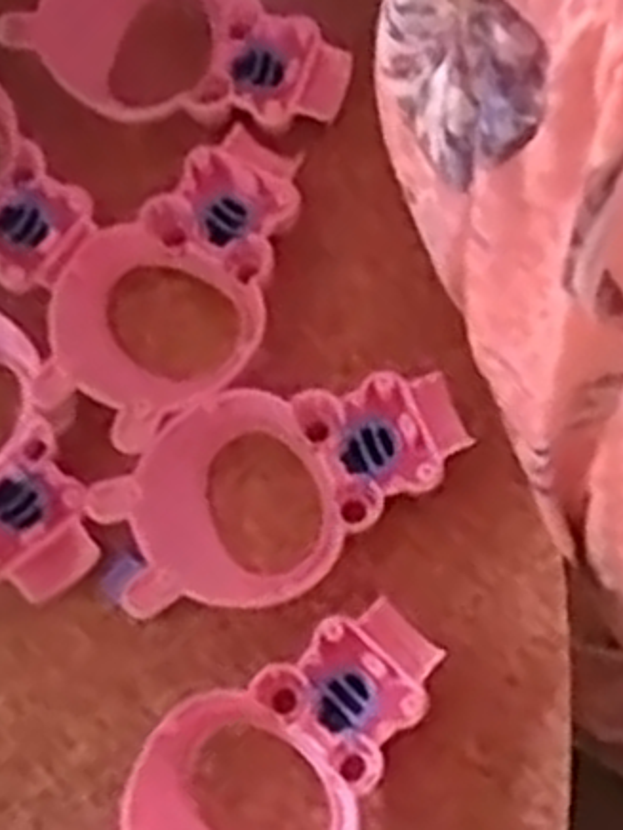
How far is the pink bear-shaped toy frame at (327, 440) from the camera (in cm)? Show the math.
Edge pixels: (90, 517), (466, 427)
Actual size ≈ 11.1 cm
Size in pixels = √((466 - 90)² + (517 - 427)²) = 387 px
Focal length ≈ 1350 px
Distance from the camera = focal length × actual size / size in pixels = 1350 × 11.1 / 387 = 38.7 cm
